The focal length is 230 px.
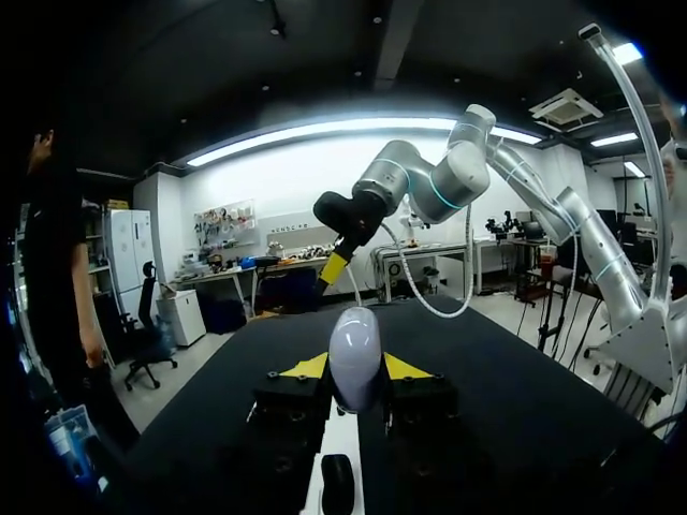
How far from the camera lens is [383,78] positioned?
2068 millimetres

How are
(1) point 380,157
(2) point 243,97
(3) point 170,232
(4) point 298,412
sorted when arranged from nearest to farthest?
(4) point 298,412
(1) point 380,157
(2) point 243,97
(3) point 170,232

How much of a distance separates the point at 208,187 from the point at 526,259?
202.49 inches

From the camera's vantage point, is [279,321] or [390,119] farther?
[390,119]

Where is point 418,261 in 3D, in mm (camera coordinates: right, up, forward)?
(817, 124, 3090)

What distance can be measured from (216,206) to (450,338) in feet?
11.984

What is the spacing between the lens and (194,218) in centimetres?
291.9

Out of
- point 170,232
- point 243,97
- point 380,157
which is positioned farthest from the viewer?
point 170,232

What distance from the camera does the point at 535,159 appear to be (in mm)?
3041

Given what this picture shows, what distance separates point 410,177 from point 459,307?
39.9 cm

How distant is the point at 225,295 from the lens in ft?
9.621

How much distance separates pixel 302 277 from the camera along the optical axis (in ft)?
9.080

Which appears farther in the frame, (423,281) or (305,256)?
(423,281)

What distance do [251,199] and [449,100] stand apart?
3309 mm

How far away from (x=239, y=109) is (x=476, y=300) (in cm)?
420.7

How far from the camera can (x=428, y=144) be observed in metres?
2.971

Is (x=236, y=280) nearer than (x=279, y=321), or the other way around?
(x=279, y=321)

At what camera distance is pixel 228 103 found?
217.3cm

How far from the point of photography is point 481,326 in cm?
46.5

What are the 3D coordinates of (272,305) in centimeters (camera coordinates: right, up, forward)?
(-110.7, -44.6, 270.7)

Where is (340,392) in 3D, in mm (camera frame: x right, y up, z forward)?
(-9, -56, 93)

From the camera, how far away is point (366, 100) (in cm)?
246.8

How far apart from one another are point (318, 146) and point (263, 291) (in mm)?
2191
